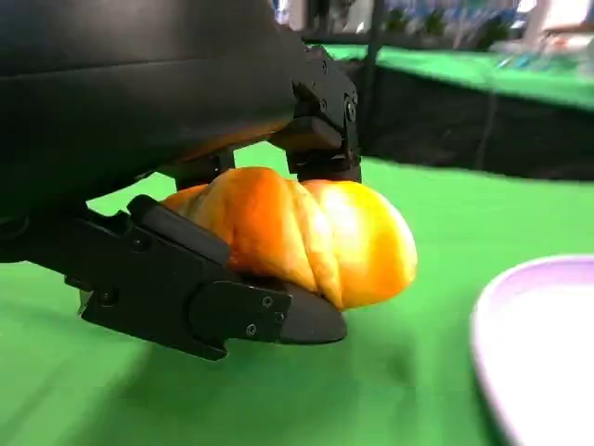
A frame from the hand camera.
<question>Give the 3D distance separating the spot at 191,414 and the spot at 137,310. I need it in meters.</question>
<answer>0.083 m</answer>
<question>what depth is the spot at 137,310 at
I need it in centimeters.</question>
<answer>8.0 cm</answer>
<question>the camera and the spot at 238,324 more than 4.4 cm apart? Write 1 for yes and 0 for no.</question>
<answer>1</answer>
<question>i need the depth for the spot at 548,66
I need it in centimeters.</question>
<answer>70.2 cm</answer>
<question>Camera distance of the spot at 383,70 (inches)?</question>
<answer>29.3 in</answer>
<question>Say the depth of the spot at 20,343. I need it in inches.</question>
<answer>6.7 in</answer>
